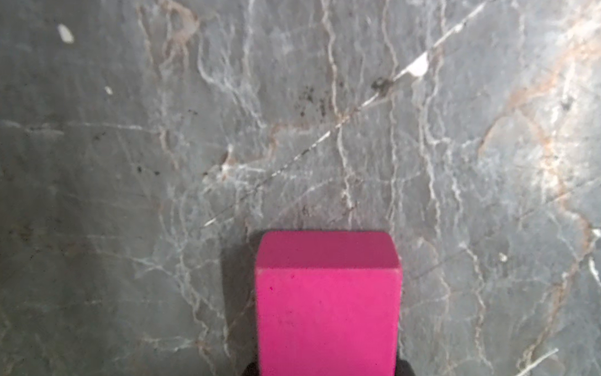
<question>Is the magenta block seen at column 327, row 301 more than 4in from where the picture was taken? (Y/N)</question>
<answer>N.</answer>
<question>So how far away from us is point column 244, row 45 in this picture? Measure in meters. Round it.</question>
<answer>0.07m.</answer>
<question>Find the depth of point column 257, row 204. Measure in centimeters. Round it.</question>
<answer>8cm.</answer>
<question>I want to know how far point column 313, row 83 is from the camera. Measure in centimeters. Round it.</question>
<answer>7cm.</answer>
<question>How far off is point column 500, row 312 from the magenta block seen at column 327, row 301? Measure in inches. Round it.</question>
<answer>2in.</answer>
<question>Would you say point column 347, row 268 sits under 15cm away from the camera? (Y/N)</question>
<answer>Y.</answer>
